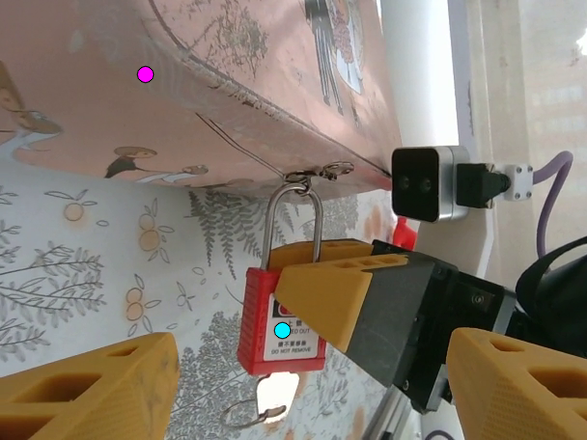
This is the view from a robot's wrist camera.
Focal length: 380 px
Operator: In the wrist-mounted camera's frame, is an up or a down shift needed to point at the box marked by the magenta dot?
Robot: Up
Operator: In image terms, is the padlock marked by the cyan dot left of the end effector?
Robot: Yep
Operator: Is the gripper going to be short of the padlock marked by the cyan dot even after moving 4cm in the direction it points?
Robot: Yep
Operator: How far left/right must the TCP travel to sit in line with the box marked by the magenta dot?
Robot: 3.8cm left
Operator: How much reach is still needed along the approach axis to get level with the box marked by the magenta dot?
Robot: 2.1cm
